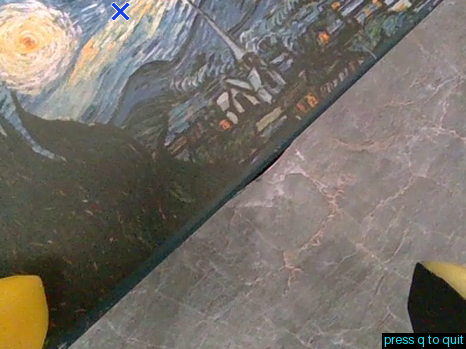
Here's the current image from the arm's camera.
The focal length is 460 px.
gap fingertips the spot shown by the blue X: 3 inches
